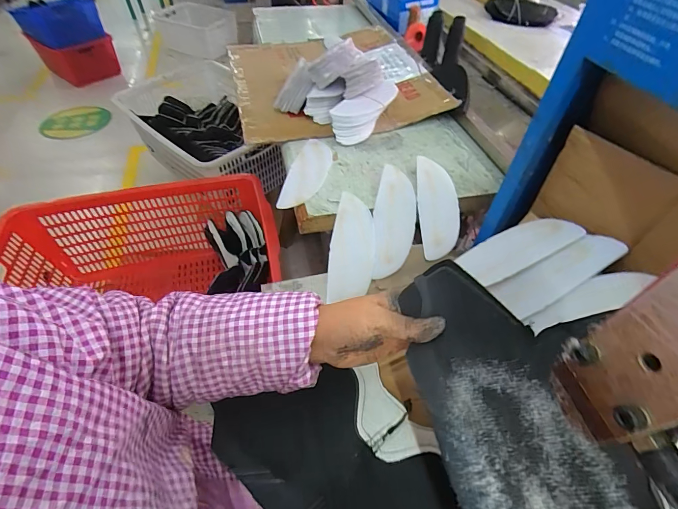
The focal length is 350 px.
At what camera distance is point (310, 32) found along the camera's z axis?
135.8 centimetres

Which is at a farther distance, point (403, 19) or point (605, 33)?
point (403, 19)

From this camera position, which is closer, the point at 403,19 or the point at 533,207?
the point at 533,207

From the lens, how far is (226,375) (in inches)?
12.99

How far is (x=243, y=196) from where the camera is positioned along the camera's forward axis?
3.024ft

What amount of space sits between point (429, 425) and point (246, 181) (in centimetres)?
69.9

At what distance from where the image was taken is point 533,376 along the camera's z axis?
265 millimetres

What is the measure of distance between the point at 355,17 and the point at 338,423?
128.5 centimetres

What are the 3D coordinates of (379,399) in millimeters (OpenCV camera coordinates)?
(46, 164, 400)

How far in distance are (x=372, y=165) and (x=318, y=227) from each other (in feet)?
0.609

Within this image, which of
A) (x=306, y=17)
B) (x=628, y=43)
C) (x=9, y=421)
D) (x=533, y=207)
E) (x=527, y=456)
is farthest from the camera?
(x=306, y=17)

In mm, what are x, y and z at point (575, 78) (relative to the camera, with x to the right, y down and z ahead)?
(257, -192, 383)

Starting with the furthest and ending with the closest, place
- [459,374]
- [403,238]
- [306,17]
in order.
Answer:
1. [306,17]
2. [403,238]
3. [459,374]

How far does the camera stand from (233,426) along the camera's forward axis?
0.410 m

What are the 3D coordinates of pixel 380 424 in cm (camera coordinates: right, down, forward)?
(4.6, 18.8, 39.2)

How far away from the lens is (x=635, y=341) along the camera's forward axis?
117 millimetres

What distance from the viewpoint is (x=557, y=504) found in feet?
0.754

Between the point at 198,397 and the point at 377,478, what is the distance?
202mm

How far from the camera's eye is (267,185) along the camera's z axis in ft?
4.018

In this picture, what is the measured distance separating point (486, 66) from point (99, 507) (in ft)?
3.680

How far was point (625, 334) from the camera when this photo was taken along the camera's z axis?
120 mm

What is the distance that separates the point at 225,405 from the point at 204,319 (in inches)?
5.63

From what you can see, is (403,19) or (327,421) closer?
(327,421)
